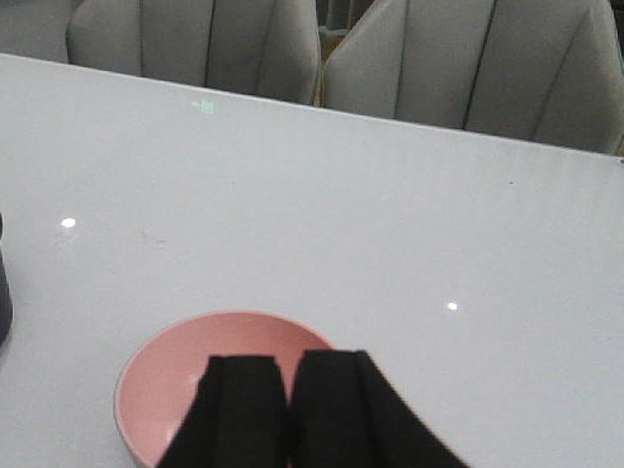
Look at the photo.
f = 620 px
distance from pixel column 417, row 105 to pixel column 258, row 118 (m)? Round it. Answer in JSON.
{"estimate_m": 0.37}
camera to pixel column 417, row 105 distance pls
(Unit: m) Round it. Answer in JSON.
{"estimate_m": 1.10}
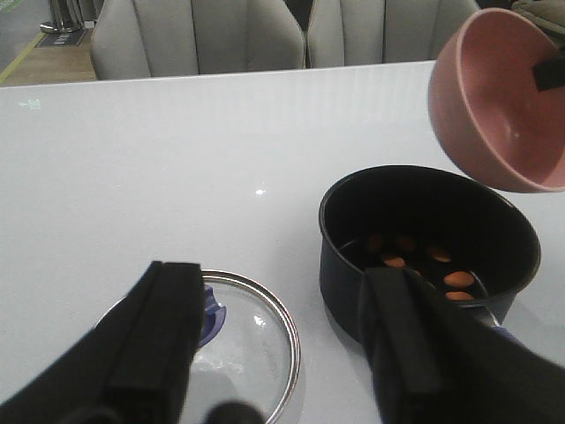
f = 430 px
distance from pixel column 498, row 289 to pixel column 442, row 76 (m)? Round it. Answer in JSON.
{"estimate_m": 0.20}
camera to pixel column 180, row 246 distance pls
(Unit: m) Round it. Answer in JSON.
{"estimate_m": 0.45}
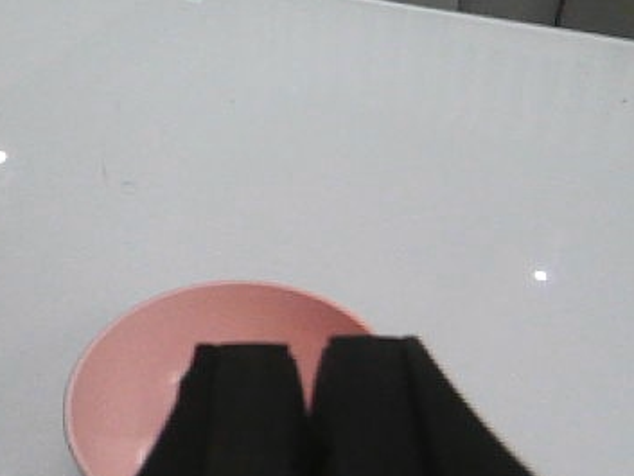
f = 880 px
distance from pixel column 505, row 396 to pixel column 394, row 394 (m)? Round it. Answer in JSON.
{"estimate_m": 0.36}
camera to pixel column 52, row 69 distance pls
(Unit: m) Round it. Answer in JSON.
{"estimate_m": 0.70}
